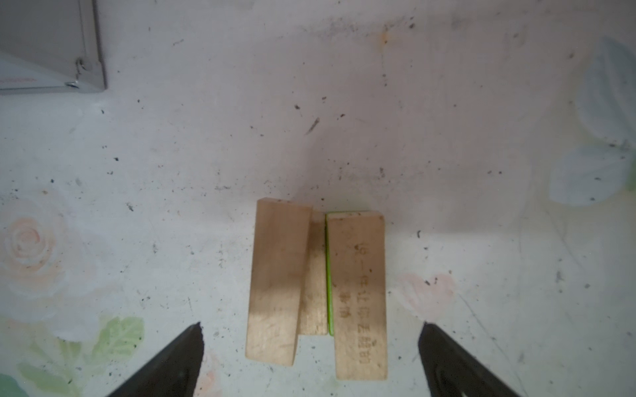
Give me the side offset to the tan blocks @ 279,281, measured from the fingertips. Left: 14mm
